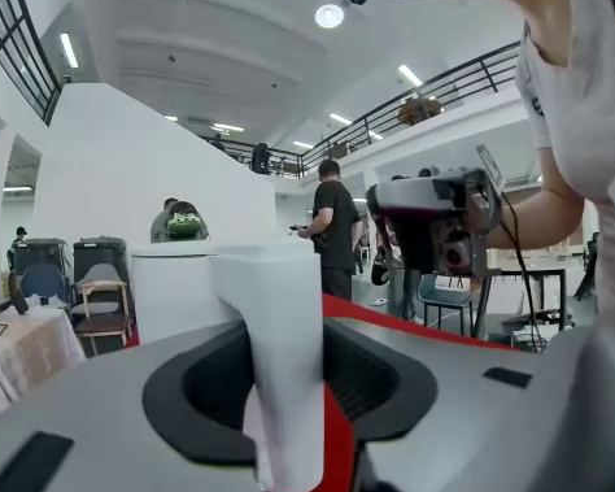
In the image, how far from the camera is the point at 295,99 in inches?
190.35

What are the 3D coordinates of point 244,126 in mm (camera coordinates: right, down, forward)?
(-2132, -4128, 5807)

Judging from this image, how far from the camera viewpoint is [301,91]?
4576 millimetres

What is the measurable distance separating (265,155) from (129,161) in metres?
3.655

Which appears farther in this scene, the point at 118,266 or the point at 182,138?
the point at 182,138

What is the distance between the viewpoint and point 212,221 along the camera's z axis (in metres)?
2.641

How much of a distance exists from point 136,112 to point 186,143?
3.099 ft

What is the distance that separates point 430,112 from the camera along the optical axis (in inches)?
113.78

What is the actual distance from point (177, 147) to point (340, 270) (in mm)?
2838

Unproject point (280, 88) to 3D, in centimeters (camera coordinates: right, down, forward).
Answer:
(-67.1, -436.4, 442.7)

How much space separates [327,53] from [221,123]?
4.051m

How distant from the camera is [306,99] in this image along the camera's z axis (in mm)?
4859

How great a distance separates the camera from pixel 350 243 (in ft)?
5.065

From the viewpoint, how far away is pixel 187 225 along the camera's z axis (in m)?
1.599

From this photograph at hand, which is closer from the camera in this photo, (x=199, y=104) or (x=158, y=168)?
(x=158, y=168)

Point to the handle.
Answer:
(286,382)

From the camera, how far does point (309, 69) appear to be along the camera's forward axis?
3.862 meters

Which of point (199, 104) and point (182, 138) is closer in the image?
point (182, 138)
